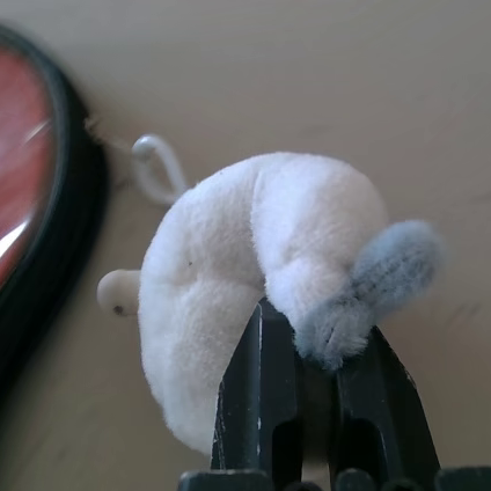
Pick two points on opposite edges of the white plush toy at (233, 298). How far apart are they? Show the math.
True size ~ 7.8 cm
Edge pixels: (141, 362), (380, 198)
Size in the image = sqrt((380 - 141)**2 + (362 - 198)**2) = 290 px
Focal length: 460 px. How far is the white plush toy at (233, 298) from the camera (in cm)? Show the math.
Depth = focal length * true size / size in the image = 460 * 7.8 / 290 = 12.4 cm
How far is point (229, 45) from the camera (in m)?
0.204
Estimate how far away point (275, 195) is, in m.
0.114
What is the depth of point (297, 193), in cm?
11.0
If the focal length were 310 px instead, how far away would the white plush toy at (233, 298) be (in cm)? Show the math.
Depth = focal length * true size / size in the image = 310 * 7.8 / 290 = 8.3 cm
